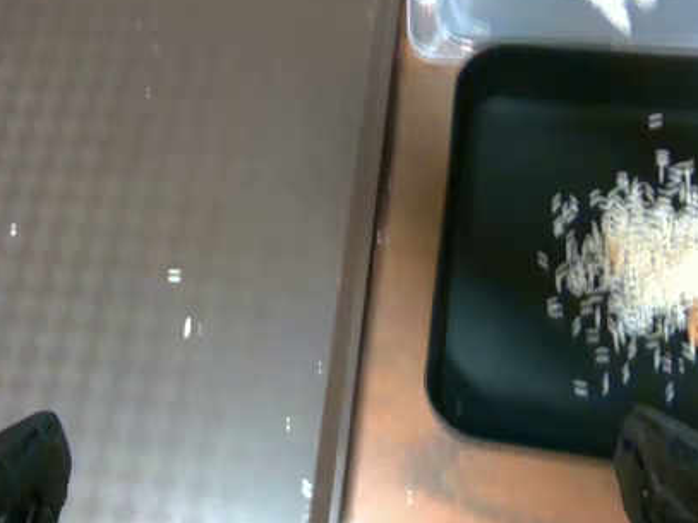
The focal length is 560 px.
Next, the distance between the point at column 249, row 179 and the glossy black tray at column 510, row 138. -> 14.2 cm
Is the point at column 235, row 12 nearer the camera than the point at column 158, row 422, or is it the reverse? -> the point at column 158, row 422
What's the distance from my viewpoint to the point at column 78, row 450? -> 28.1 cm
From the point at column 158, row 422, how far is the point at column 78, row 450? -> 4.5 cm
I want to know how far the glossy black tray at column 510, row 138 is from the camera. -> 29.8 cm
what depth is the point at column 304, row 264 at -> 29.3 cm
